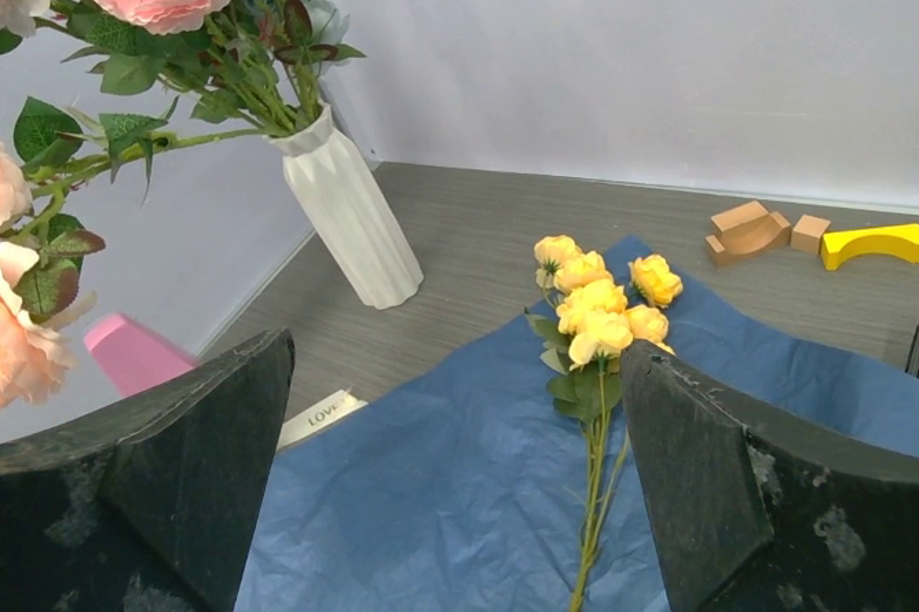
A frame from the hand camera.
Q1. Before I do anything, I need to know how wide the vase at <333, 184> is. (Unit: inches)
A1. 3.2 inches.

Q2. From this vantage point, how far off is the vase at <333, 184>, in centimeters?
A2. 58.6 centimeters.

